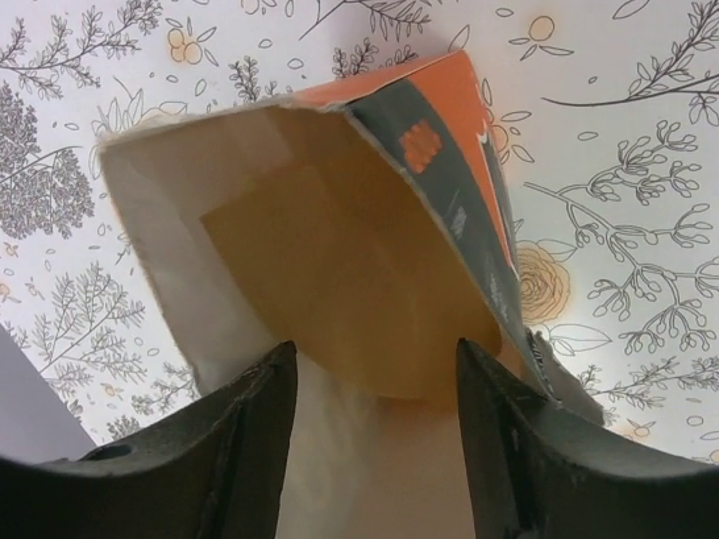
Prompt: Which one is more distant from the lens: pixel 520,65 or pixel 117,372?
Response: Pixel 117,372.

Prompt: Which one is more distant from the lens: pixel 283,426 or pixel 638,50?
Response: Pixel 638,50.

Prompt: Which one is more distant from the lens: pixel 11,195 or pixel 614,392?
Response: Pixel 11,195.

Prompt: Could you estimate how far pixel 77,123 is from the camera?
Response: 27.3 cm.

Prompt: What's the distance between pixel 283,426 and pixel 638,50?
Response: 16.8 cm.

